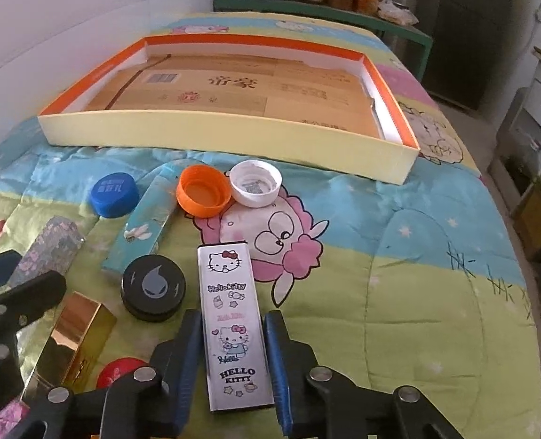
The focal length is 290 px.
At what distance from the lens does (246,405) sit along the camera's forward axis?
0.303 feet

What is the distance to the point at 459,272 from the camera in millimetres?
155

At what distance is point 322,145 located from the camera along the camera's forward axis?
183 millimetres

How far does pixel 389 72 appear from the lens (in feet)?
1.26

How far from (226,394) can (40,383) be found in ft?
0.26

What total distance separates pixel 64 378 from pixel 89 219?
101 mm

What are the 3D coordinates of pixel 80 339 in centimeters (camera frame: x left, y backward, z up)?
(7.7, -9.2, -4.8)

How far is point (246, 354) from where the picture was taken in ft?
0.35

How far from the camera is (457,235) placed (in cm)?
17.5

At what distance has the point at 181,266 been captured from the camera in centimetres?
13.9

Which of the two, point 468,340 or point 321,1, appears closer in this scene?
point 468,340

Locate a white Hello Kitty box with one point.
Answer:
[229,297]

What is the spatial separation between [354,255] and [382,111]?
169 millimetres

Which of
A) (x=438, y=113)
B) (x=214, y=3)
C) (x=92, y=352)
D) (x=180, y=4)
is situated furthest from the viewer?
(x=214, y=3)

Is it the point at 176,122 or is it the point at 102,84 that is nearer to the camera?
the point at 176,122

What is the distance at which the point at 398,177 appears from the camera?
0.19 metres

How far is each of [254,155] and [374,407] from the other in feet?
0.55

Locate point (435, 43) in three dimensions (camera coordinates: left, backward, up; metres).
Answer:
(-1.137, -1.448, 1.194)
